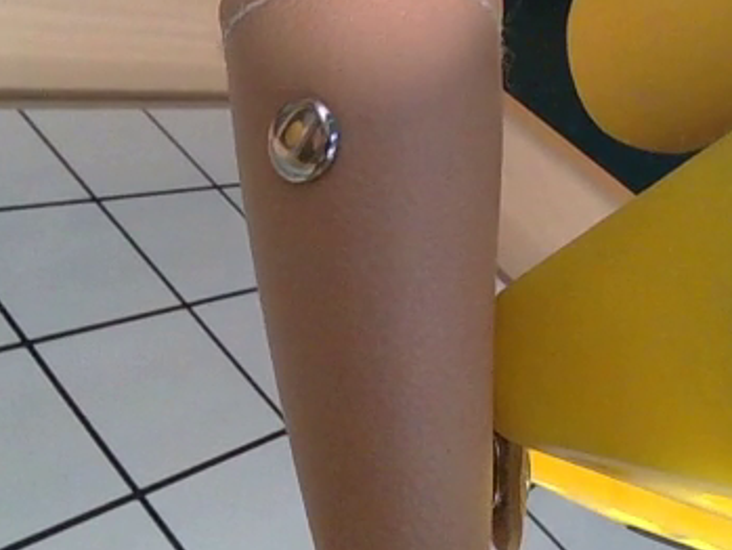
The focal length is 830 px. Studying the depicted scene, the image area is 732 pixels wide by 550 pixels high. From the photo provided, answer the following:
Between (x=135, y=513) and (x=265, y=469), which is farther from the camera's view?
(x=265, y=469)

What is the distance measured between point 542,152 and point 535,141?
11mm

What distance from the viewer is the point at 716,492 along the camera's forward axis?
0.212 ft

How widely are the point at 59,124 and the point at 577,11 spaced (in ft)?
1.350

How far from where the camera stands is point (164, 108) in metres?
0.658

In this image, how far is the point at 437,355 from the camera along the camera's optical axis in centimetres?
6.6

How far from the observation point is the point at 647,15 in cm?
64.9

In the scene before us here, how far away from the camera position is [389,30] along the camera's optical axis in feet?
0.216

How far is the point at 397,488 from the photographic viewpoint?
6.5 cm

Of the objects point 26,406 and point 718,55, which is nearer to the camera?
point 26,406

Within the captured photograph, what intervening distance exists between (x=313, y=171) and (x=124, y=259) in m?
0.449

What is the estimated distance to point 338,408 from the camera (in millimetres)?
66

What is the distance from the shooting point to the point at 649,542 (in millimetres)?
507

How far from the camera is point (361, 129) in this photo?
6.5 cm

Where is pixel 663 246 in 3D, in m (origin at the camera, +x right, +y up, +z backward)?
(0.026, 0.002, -0.072)

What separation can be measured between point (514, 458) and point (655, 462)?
0.030 m

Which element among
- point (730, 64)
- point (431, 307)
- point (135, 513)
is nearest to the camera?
point (431, 307)

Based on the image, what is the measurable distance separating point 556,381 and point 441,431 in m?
0.018

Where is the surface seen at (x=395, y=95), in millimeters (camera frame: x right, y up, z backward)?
(2, 14, -65)

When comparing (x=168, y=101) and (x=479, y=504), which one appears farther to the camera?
(x=168, y=101)

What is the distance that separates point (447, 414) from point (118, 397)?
36.9cm

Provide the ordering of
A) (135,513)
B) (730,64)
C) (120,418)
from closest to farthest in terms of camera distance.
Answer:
1. (135,513)
2. (120,418)
3. (730,64)

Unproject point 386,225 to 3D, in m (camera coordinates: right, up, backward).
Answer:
(0.002, 0.004, -0.065)
